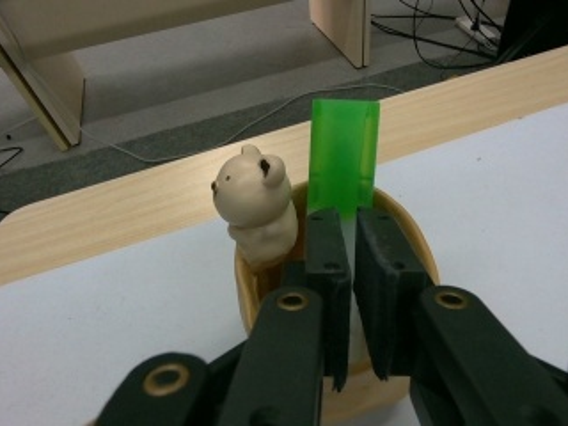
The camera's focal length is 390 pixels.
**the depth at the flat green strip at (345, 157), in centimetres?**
approx. 13.3 cm

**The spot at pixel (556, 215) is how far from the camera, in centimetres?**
approx. 21.7 cm

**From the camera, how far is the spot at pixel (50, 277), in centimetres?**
approx. 24.1 cm

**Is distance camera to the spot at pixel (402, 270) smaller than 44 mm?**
no

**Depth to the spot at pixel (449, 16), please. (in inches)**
approx. 71.3 in

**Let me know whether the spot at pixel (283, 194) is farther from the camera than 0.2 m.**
no

